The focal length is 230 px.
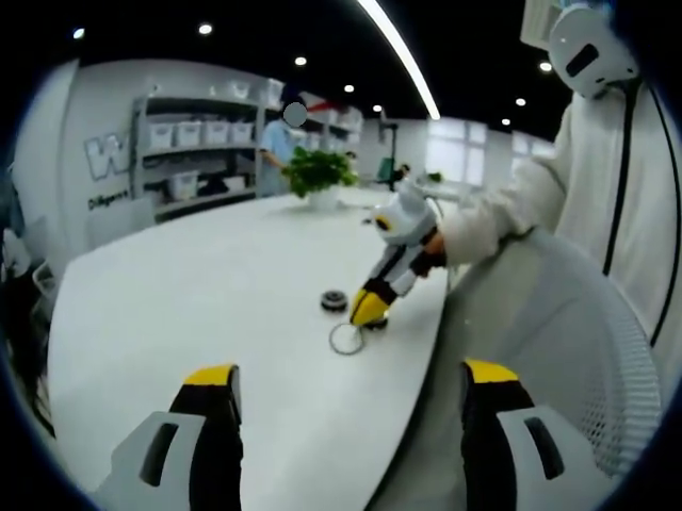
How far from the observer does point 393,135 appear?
7.122ft

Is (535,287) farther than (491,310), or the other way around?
(491,310)

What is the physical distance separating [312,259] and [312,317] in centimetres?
21.7

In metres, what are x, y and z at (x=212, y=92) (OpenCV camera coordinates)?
(-1.367, -1.732, 1.526)

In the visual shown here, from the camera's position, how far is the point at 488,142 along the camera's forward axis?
395.7cm

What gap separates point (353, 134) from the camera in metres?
4.356

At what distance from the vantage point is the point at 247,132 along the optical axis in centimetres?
208.2

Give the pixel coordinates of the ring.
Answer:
(348, 339)

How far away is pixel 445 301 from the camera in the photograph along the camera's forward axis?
42.2 centimetres

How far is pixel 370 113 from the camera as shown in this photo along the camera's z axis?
484.1cm

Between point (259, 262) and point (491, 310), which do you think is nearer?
point (491, 310)

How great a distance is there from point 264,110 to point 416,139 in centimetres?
387.9

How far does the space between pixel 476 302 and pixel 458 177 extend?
523.6cm

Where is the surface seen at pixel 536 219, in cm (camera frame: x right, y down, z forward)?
(31.4, -6.8, 27.1)

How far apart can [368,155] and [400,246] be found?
5.563m

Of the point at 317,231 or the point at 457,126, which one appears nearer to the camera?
the point at 317,231

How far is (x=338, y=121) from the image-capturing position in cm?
372.1

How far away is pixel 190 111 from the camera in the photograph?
5.415ft
